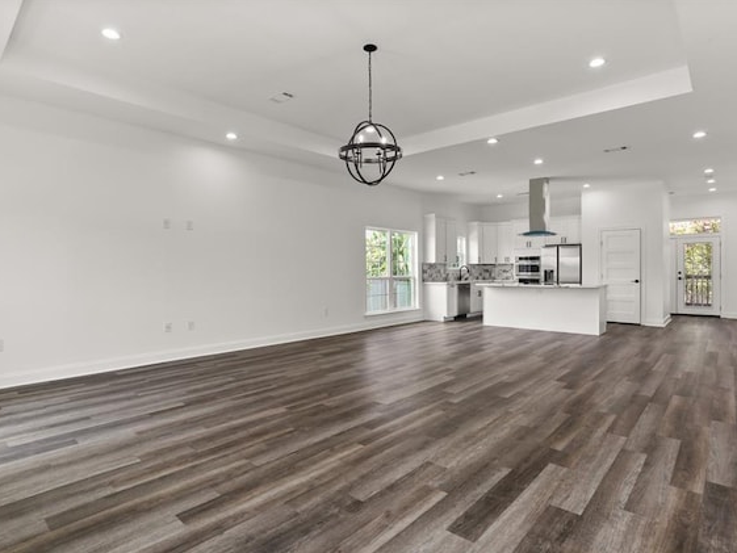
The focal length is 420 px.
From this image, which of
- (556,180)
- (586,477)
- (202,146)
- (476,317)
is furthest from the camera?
(476,317)

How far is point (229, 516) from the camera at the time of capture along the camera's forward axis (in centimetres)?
211

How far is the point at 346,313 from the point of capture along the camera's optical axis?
8.18 m

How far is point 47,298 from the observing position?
4.76 m

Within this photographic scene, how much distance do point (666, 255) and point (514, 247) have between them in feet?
11.2

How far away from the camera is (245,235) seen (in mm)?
6601

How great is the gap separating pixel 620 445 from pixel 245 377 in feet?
12.0

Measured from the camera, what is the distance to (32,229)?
467cm

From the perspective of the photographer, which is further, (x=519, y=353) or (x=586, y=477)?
(x=519, y=353)

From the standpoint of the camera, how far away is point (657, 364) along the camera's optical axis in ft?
17.3

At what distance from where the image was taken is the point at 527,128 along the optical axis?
536 cm

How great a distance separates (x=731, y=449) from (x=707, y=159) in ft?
20.2

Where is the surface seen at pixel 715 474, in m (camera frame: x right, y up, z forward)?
(2.05, -1.17, 2.47)

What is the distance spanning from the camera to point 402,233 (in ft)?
31.8

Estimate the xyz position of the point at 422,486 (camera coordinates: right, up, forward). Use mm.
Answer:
(303, -1178, 2365)

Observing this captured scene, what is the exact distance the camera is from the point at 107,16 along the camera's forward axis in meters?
3.44

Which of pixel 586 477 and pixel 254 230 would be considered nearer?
pixel 586 477

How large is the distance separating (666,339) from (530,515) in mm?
6565

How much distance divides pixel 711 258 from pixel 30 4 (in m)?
13.1

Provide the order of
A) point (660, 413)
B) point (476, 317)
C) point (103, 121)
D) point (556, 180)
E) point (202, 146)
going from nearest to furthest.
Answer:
point (660, 413) → point (103, 121) → point (202, 146) → point (556, 180) → point (476, 317)

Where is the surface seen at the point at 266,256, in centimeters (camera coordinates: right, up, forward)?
(-166, 32, 687)

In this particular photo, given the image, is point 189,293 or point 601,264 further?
point 601,264

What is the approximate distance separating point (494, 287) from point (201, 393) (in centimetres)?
640
